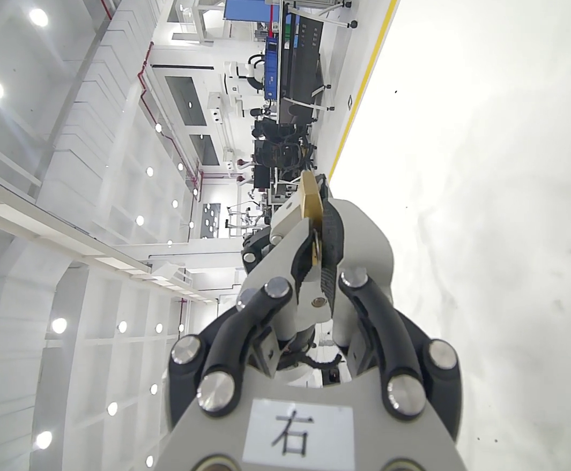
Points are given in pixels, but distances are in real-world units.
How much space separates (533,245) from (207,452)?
0.758ft

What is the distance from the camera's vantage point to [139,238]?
18.566ft

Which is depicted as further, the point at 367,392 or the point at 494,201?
the point at 494,201

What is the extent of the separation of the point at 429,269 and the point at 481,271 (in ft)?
0.265

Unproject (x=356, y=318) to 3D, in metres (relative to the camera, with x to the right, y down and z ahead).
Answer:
(0.027, 0.031, 0.100)

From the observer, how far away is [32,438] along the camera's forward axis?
336.9cm

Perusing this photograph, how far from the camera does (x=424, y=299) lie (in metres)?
0.318

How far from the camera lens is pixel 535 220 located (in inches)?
6.74

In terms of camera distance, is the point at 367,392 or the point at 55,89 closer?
the point at 367,392

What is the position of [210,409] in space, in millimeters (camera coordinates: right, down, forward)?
(-20, 46, 71)

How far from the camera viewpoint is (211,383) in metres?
0.076

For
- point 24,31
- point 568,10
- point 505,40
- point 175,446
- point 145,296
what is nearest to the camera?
point 175,446

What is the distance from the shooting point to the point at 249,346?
0.090m

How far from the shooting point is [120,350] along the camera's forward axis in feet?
17.276

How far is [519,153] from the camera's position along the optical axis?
180 mm

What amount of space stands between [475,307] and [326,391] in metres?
0.233

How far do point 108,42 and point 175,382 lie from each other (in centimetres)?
635.5
